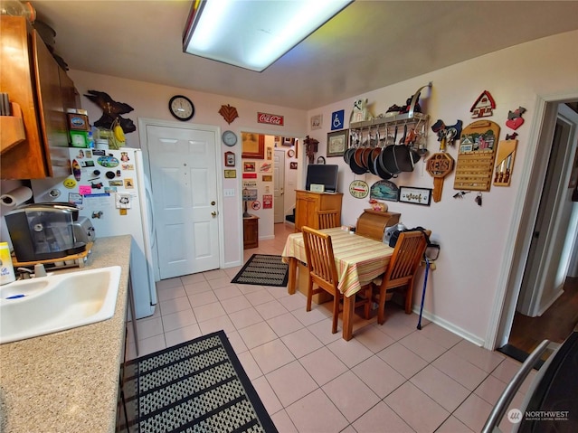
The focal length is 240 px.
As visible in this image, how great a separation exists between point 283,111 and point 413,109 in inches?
77.3

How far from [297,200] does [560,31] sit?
111 inches

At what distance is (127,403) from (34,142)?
136cm

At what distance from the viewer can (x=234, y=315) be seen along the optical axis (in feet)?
8.09

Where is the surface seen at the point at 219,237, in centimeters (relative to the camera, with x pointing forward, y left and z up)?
(350, 101, -30)

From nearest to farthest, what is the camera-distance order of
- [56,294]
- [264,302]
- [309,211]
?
[56,294] < [264,302] < [309,211]

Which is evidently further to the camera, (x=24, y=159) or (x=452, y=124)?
(x=452, y=124)

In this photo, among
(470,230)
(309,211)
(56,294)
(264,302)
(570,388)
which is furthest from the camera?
(309,211)

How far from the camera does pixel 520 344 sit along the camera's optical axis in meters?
2.12

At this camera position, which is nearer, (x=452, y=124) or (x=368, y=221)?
(x=452, y=124)

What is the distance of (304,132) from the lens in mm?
3924

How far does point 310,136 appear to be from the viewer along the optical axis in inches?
152

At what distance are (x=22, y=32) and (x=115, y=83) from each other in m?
1.60

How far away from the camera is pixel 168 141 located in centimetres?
297

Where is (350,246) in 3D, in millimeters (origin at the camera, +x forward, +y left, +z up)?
(2436, -625, -301)

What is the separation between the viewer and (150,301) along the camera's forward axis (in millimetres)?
2485

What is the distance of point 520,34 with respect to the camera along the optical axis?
63.8 inches

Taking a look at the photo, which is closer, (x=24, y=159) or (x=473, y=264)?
(x=24, y=159)

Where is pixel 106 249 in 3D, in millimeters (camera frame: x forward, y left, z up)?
(1789, 1355, -247)

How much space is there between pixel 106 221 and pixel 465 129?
10.6ft

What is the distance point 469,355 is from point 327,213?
1981 mm

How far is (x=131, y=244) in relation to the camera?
83.7 inches

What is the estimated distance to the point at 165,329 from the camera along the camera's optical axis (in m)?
2.24
